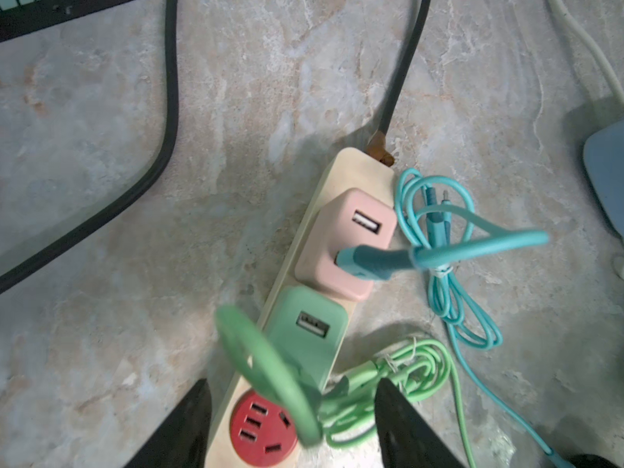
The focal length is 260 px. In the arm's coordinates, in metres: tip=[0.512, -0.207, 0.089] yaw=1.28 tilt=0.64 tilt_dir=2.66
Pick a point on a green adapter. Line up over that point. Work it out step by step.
Green adapter: pixel (309, 332)
Going straight down, the gripper lands at: (276, 342)
Offset right in the image ~ 0.011 m
Offset up in the image ~ 0.014 m
Image right, in the arm's axes = (cos(yaw), sin(yaw)) = (cos(1.28), sin(1.28)) = (0.287, 0.958)
Image up, in the arm's axes = (-sin(yaw), cos(yaw)) = (-0.958, 0.287)
Move = offset right * image right + offset up * image up = 0.011 * (0.287, 0.958) + 0.014 * (-0.958, 0.287) = (-0.010, 0.015) m
Goal = tip + move = (0.512, -0.207) + (-0.010, 0.015) = (0.502, -0.192) m
Length of the move = sqrt((-0.010)**2 + 0.015**2) = 0.018 m
Already lined up (within 0.02 m)? 0.018 < 0.02, so yes
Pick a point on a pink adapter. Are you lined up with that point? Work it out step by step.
Pink adapter: pixel (345, 243)
Going straight down, the gripper lands at: (276, 342)
Offset right in the image ~ 0.026 m
Offset up in the image ~ 0.052 m
Image right, in the arm's axes = (cos(yaw), sin(yaw)) = (cos(1.28), sin(1.28)) = (0.287, 0.958)
Image up, in the arm's axes = (-sin(yaw), cos(yaw)) = (-0.958, 0.287)
Move = offset right * image right + offset up * image up = 0.026 * (0.287, 0.958) + 0.052 * (-0.958, 0.287) = (-0.042, 0.040) m
Goal = tip + move = (0.512, -0.207) + (-0.042, 0.040) = (0.470, -0.167) m
Length of the move = sqrt((-0.042)**2 + 0.040**2) = 0.058 m
Lined up (within 0.02 m)? 0.058 >= 0.02, so no
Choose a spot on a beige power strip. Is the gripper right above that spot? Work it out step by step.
Beige power strip: pixel (353, 170)
Going straight down, the gripper lands at: (276, 342)
Offset right in the image ~ 0.046 m
Offset up in the image ~ 0.101 m
Image right, in the arm's axes = (cos(yaw), sin(yaw)) = (cos(1.28), sin(1.28)) = (0.287, 0.958)
Image up, in the arm's axes = (-sin(yaw), cos(yaw)) = (-0.958, 0.287)
Move = offset right * image right + offset up * image up = 0.046 * (0.287, 0.958) + 0.101 * (-0.958, 0.287) = (-0.084, 0.073) m
Goal = tip + move = (0.512, -0.207) + (-0.084, 0.073) = (0.428, -0.134) m
Length of the move = sqrt((-0.084)**2 + 0.073**2) = 0.111 m
Lined up (within 0.02 m)? 0.111 >= 0.02, so no
